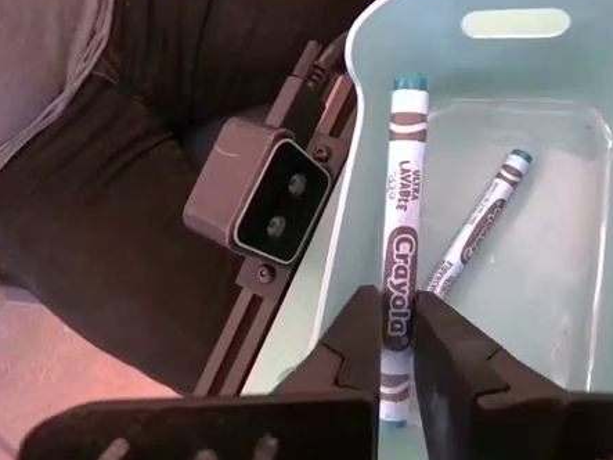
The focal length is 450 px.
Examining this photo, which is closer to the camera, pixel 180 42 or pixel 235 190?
pixel 235 190

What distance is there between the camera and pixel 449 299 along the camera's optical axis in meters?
0.170

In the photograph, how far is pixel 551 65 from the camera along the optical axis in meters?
0.153

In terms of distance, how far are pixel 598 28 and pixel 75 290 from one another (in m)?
0.530

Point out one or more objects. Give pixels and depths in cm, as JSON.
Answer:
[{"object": "blue-grey crayon", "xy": [399, 247], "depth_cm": 10.3}]

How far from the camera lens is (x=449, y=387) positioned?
0.075 meters

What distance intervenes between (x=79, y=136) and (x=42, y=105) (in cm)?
4.9

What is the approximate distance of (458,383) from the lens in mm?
70

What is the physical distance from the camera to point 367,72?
0.158 m

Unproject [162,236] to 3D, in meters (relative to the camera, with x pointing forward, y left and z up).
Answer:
(0.518, 0.158, -0.007)

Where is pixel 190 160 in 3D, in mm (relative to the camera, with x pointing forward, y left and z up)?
(618, 152, 93)

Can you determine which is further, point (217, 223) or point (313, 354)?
point (217, 223)

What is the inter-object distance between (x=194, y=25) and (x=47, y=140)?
21.0cm

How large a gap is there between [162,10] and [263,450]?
0.585 meters

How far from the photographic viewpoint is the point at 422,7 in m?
0.146

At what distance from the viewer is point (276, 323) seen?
8.04 inches

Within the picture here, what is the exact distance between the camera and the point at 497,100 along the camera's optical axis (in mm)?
177

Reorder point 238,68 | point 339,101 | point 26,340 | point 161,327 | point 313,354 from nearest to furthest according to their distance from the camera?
1. point 313,354
2. point 339,101
3. point 161,327
4. point 238,68
5. point 26,340
